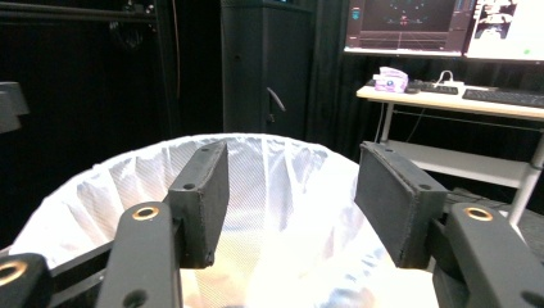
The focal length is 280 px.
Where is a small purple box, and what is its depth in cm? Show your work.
Location: (391, 80)
Edge pixels: (389, 91), (392, 69)
Size in the image = sqrt((392 - 389)^2 + (91 - 69)^2) = 22 px
Physical size: about 11.3 cm
Distance from the camera = focal length * physical size / size in the image = 280 * 11.3 / 22 = 143.8 cm
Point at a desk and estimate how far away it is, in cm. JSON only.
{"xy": [449, 96], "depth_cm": 128.2}
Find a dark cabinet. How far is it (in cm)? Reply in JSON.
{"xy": [267, 63], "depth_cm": 151.5}
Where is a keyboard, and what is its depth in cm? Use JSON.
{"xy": [507, 96], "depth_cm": 124.1}
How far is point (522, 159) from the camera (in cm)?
157.4
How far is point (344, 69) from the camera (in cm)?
199.4
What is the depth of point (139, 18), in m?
1.222
